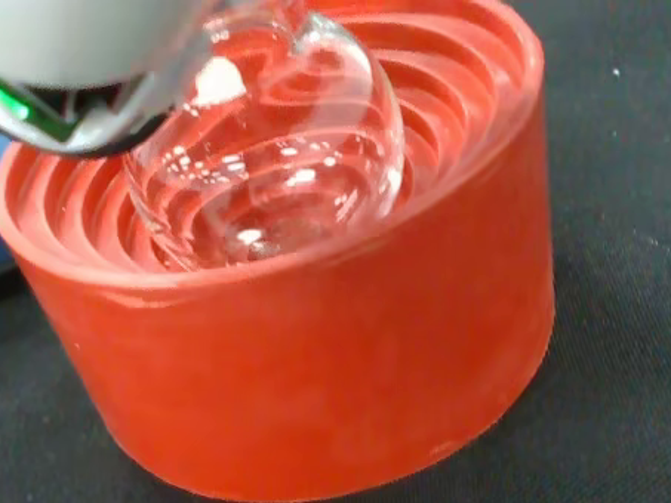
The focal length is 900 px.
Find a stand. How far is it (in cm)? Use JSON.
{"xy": [314, 357], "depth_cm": 13.1}
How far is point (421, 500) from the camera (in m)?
0.149
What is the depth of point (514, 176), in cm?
13.2
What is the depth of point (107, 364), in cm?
14.5
